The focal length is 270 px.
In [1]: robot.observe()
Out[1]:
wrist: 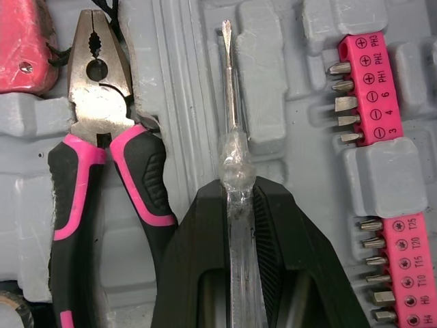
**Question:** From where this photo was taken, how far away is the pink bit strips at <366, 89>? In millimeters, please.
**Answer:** Around 108 millimeters.

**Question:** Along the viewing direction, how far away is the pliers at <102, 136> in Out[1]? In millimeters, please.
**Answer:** Somewhere near 114 millimeters.

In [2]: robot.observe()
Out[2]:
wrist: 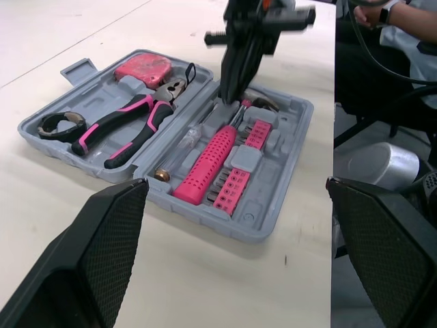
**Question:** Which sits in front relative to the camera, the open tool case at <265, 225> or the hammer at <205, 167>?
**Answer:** That's the open tool case.

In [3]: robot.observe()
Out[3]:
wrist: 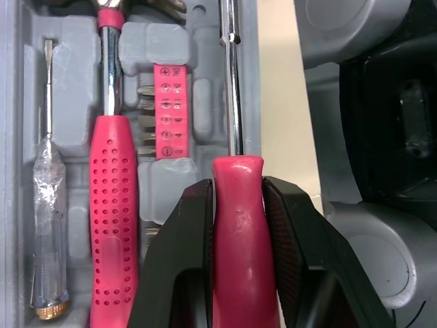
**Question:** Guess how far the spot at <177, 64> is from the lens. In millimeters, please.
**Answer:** Close to 132 millimeters.

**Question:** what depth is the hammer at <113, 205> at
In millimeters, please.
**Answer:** I'd say 124 millimeters.

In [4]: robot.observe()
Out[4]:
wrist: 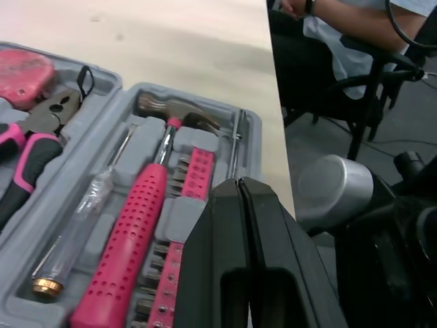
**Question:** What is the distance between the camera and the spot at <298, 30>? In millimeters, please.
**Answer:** I'd estimate 885 millimeters.

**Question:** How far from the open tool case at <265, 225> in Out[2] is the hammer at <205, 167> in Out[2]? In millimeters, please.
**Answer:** Best guess: 71 millimeters.

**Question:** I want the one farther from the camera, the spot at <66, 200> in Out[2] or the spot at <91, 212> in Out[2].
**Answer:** The spot at <66, 200> in Out[2] sits farther back.

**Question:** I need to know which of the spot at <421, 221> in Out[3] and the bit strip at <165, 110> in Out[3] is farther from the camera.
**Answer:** I think the spot at <421, 221> in Out[3].

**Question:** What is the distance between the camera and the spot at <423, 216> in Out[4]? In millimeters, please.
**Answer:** I'd say 220 millimeters.

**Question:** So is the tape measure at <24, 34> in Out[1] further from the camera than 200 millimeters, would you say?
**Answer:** No

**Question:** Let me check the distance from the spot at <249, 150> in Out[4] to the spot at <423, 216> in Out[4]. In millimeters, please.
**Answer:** It's about 156 millimeters.

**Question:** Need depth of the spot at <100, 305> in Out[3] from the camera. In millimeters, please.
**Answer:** It's about 123 millimeters away.

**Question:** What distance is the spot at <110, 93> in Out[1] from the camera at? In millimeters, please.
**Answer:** Roughly 113 millimeters from the viewpoint.

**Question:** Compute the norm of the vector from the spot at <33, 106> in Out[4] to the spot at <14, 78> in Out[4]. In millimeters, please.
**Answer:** It's about 27 millimeters.

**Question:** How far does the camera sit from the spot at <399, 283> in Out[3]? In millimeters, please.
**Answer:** Maybe 219 millimeters.

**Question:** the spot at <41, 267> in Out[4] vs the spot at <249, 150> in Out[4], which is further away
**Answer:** The spot at <249, 150> in Out[4] is deeper.

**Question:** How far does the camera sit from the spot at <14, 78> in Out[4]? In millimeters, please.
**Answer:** The camera is 203 millimeters from the spot at <14, 78> in Out[4].

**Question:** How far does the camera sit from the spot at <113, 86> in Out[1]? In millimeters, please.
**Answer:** About 113 millimeters.

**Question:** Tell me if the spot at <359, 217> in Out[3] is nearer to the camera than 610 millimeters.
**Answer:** Yes

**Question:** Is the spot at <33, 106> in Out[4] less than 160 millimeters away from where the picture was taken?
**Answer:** No

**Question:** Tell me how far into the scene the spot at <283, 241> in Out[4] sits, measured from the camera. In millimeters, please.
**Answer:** I'd estimate 62 millimeters.

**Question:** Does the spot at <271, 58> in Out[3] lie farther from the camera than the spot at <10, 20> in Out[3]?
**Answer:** Yes

